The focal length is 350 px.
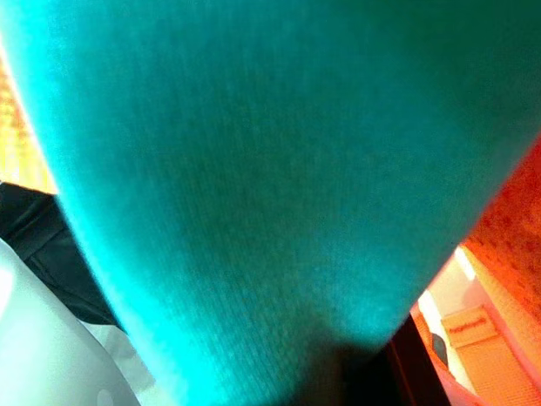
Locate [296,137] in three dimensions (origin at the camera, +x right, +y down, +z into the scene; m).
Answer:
(0.003, -0.009, 0.046)

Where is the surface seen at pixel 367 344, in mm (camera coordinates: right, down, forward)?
(18, 26, 63)

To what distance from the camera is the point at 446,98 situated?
0.157ft

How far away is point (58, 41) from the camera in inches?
1.62

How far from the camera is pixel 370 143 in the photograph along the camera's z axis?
48 millimetres

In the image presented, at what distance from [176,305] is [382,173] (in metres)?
0.036

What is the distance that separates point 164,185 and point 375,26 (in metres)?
0.034

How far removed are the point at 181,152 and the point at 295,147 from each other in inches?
0.60

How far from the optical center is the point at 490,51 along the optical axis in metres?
0.046

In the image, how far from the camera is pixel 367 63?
0.044 metres

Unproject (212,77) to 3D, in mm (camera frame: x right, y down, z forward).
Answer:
(-7, -16, 43)

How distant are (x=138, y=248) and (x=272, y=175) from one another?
2.2 centimetres

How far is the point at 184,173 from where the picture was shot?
0.150 feet

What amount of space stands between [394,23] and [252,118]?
2.1 cm

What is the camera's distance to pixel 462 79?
0.047 meters

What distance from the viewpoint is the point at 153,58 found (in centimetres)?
4.2

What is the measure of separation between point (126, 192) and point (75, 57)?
18 mm

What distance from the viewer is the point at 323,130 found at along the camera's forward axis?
0.152 ft
